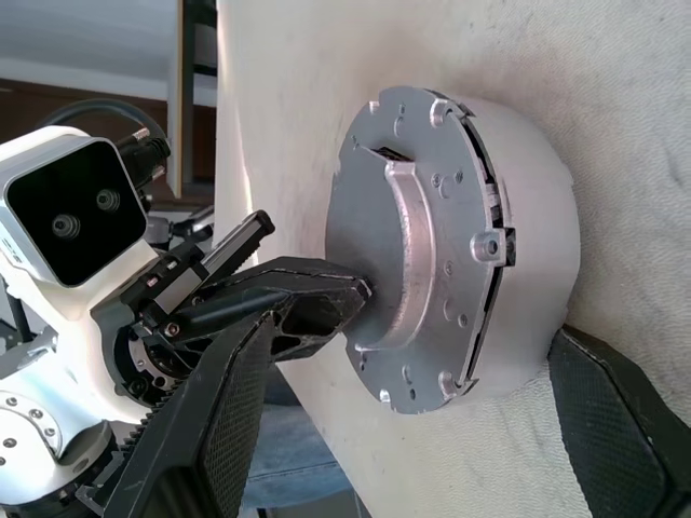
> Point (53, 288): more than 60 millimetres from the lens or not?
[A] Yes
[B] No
[A]
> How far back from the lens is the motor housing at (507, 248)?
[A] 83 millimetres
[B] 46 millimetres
[A]
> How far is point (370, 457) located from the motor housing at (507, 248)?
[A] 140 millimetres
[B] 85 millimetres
[A]
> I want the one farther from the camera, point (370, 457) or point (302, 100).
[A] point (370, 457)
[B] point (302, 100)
[B]
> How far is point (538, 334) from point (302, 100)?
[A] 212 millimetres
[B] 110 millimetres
[A]
